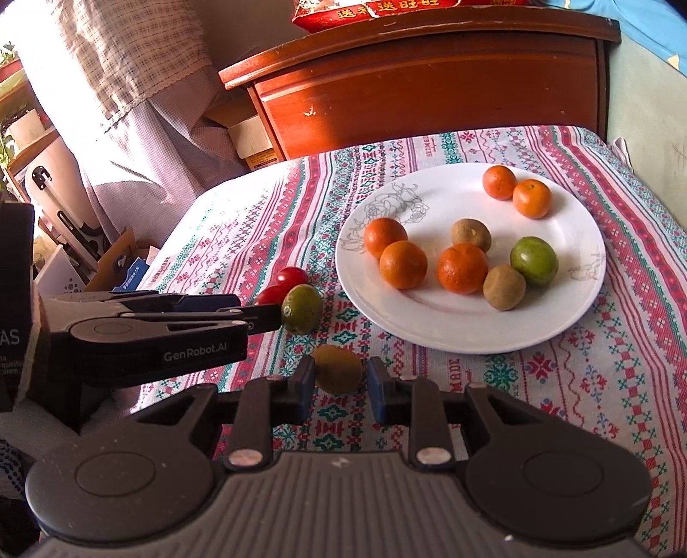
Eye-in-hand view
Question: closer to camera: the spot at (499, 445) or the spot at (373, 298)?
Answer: The spot at (499, 445)

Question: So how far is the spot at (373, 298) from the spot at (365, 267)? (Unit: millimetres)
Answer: 31mm

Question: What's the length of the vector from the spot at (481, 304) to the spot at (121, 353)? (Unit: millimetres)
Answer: 189mm

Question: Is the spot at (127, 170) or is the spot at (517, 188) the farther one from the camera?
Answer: The spot at (127, 170)

